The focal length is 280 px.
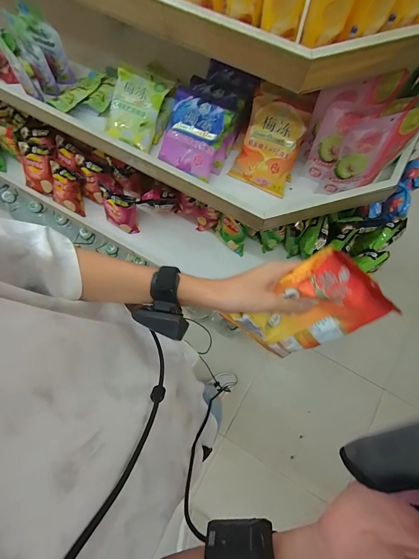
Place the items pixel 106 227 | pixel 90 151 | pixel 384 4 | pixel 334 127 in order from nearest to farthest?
1. pixel 384 4
2. pixel 334 127
3. pixel 90 151
4. pixel 106 227

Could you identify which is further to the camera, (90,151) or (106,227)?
(106,227)

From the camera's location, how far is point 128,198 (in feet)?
3.329

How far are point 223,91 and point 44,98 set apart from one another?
0.548 metres

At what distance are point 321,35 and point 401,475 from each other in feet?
1.953

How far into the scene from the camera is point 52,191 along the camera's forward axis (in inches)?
45.77

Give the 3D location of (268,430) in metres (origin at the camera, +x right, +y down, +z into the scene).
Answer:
(0.311, 0.795, 1.492)

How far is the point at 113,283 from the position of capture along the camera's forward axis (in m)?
0.377

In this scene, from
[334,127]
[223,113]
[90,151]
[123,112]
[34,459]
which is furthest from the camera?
[90,151]

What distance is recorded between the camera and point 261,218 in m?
0.708

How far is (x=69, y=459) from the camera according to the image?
21.1cm

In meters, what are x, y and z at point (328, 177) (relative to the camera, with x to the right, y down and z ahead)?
(0.292, -0.251, 0.697)

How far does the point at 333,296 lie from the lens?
14.26 inches

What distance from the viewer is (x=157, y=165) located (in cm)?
75.0

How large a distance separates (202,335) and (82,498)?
114.4 centimetres

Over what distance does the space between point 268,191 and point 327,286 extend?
18.73 inches

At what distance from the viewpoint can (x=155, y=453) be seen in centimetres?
33.0

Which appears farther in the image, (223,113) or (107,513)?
(223,113)

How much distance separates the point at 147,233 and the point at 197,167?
55.4cm

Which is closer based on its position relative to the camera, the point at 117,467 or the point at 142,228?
the point at 117,467

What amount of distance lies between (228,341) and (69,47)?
1462 mm

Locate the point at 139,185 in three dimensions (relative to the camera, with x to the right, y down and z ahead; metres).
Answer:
(-0.276, -0.368, 1.109)

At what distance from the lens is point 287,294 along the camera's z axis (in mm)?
376
